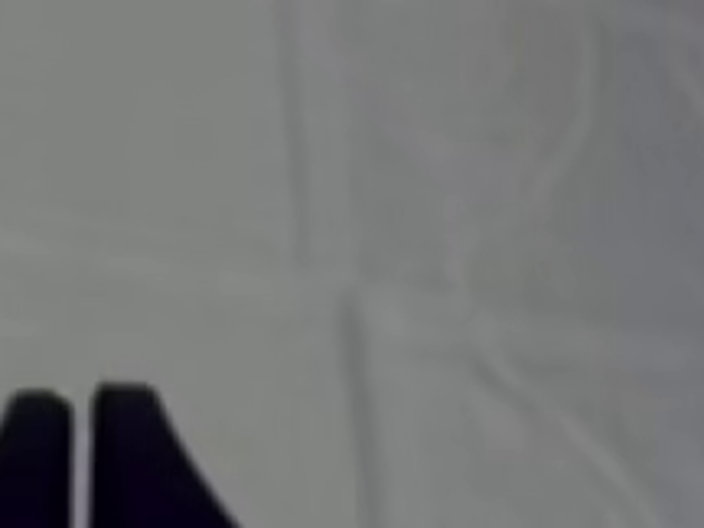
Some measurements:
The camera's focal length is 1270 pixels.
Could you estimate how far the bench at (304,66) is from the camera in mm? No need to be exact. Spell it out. four hundred twenty millimetres
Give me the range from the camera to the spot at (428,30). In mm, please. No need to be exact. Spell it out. four hundred fifty-five millimetres
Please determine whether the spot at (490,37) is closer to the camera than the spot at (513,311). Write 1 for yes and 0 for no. 0
